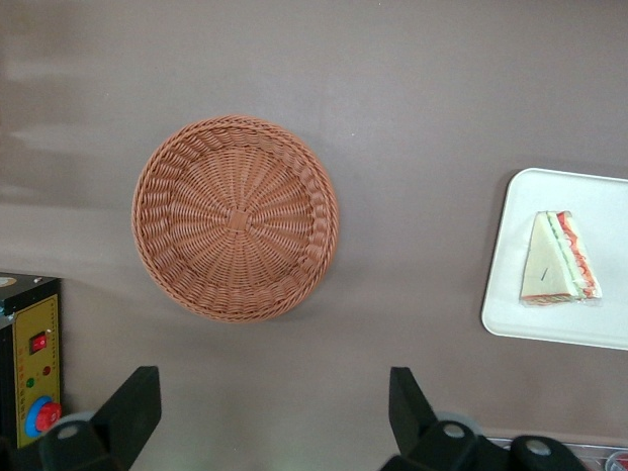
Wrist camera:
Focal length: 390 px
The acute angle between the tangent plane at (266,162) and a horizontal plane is 1 deg.
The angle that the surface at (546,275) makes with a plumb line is 3 deg.
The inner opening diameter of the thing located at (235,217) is 275mm.
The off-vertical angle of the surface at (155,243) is 32 deg.
